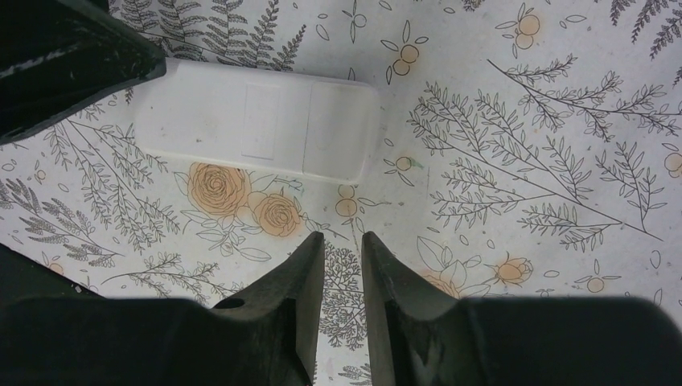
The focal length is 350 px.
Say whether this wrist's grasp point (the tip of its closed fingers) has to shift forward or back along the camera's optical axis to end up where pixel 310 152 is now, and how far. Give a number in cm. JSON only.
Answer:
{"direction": "forward", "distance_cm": 3.5}

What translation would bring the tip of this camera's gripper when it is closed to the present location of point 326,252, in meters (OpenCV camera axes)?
(-0.010, 0.016, 0.065)

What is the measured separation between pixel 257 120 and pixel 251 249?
8.3 centimetres

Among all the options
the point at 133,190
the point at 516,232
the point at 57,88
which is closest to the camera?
the point at 57,88

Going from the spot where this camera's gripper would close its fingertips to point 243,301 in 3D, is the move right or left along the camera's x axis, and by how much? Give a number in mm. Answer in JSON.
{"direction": "left", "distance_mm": 22}

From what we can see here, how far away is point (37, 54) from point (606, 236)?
27.9 cm

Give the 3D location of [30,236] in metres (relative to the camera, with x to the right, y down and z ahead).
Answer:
(-0.215, 0.027, 0.236)

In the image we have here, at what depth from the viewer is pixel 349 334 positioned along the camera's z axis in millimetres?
225

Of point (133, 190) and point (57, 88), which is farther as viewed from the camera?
point (133, 190)

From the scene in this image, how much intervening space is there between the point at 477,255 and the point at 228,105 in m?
0.16

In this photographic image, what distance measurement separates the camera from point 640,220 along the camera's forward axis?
18.9 centimetres

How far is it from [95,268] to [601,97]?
0.33 meters

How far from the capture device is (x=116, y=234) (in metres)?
0.23

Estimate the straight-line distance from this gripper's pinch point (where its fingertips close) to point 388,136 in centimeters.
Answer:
7.4

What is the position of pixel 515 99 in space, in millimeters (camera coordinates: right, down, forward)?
(91, -52, 183)

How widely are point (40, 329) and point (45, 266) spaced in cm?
27.7

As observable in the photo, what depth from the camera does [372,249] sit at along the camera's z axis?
0.12 meters

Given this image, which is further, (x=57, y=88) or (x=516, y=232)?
(x=516, y=232)

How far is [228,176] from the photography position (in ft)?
0.69

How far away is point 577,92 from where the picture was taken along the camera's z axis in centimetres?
17.9

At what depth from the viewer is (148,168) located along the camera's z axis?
215 mm

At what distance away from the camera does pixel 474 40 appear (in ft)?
0.59

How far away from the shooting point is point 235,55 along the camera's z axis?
19.5 cm

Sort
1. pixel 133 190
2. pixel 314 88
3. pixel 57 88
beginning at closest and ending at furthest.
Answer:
pixel 57 88, pixel 314 88, pixel 133 190

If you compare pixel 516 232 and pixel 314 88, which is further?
pixel 516 232

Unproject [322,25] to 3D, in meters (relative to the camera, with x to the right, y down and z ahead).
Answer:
(-0.012, -0.092, 0.186)

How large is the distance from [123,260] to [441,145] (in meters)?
0.22
